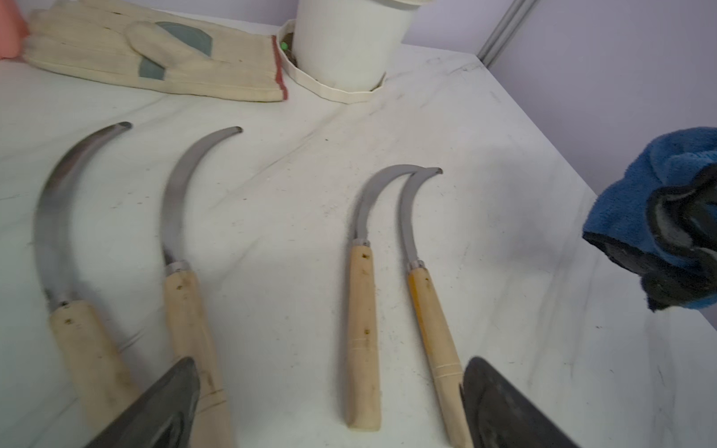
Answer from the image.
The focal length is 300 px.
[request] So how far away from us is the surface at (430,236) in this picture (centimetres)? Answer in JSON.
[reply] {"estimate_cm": 33.7}
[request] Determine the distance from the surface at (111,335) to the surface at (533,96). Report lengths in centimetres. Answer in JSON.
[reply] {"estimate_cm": 78.1}
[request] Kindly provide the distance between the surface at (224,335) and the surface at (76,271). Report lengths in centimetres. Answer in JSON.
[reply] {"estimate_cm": 10.8}
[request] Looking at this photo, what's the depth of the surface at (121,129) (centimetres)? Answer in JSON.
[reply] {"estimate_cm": 25.5}
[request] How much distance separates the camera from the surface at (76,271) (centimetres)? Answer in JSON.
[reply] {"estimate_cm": 19.3}
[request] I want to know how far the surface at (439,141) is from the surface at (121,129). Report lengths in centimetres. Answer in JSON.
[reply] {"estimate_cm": 38.1}
